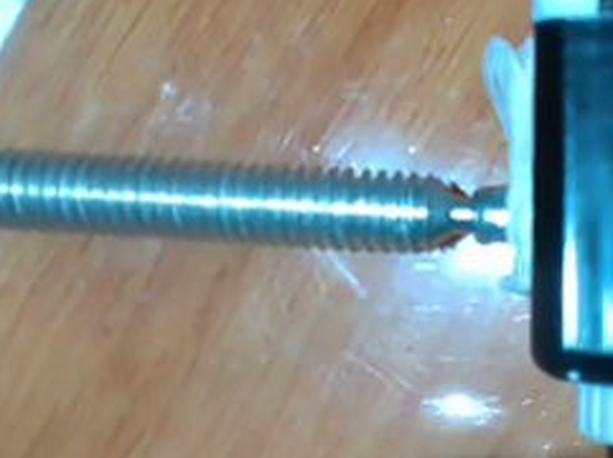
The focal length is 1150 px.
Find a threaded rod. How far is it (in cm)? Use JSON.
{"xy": [296, 207], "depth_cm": 20.4}
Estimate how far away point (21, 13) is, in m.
0.236
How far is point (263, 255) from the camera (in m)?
0.231
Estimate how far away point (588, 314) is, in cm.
14.0
